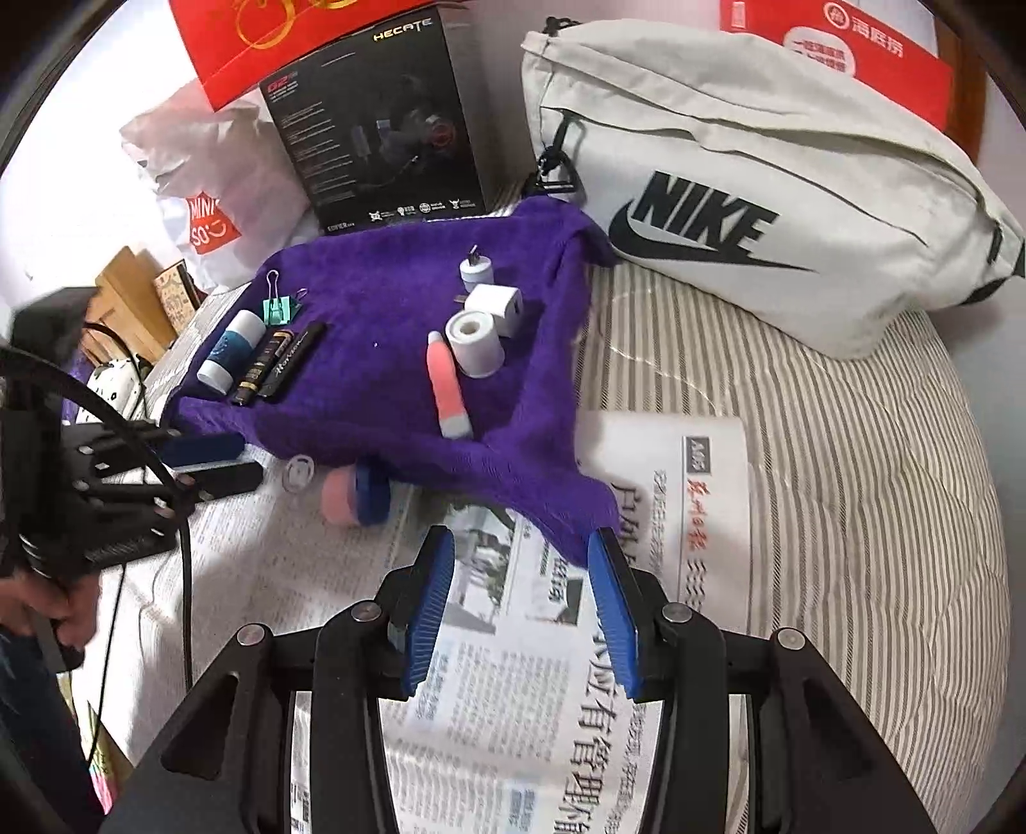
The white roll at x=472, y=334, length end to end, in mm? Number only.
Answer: 42
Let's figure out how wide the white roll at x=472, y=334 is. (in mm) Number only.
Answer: 28
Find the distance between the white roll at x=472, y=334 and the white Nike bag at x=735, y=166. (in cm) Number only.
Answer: 19.4
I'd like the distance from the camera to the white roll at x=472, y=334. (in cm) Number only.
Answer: 22.9
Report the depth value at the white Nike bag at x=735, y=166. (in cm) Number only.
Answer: 16.5
